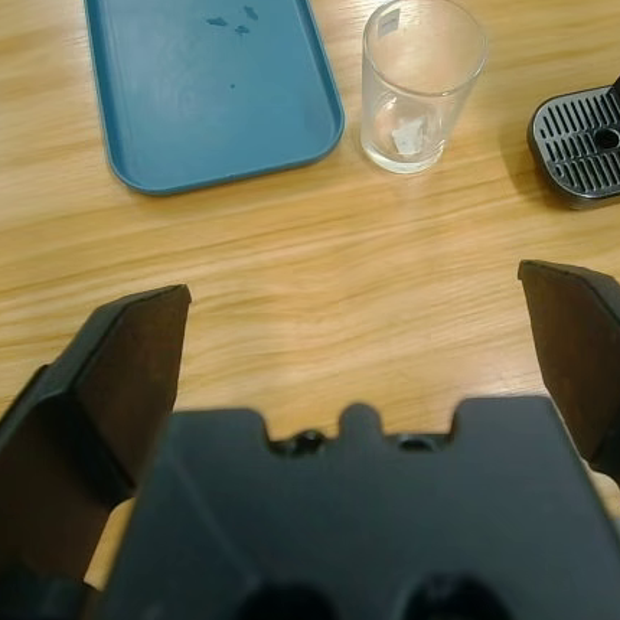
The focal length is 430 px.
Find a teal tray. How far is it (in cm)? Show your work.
Location: (209, 68)
Endpoints: (93, 76), (319, 38)
Size in the image = sqrt((319 - 93)^2 + (76 - 38)^2) = 229 px
Actual size ≈ 17.2 cm
Distance from the camera = focal length * actual size / size in the image = 430 * 17.2 / 229 = 32.3 cm
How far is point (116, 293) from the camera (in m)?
0.289
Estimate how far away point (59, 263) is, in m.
0.292
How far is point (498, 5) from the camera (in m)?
0.359
